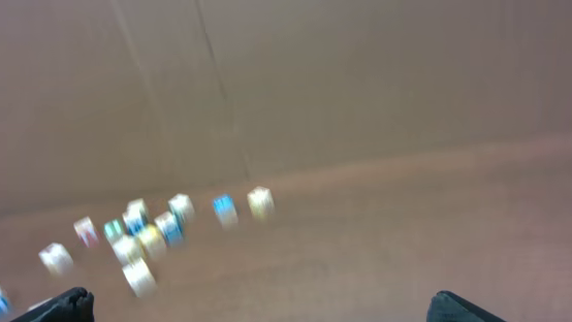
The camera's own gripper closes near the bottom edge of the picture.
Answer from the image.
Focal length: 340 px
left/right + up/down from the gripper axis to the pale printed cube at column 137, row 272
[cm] 18.1 centimeters left / 23.0 centimeters down
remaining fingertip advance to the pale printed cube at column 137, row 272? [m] approx. 0.293 meters
